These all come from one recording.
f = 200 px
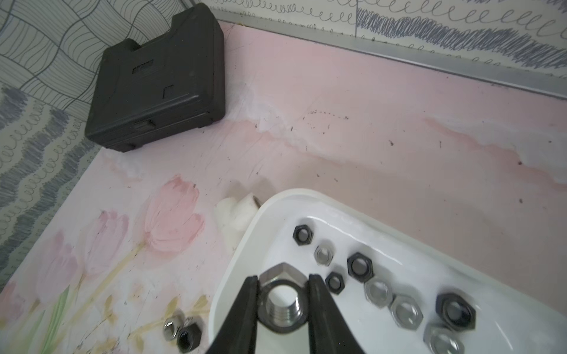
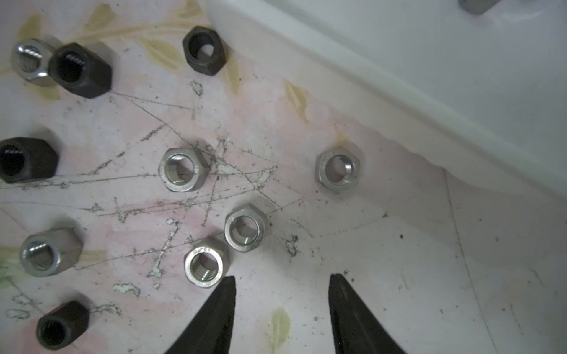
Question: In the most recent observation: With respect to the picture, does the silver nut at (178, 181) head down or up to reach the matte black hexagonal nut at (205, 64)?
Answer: up

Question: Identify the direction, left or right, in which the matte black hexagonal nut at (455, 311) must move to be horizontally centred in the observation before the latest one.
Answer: left

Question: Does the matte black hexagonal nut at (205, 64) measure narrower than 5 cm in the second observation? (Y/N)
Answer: Y

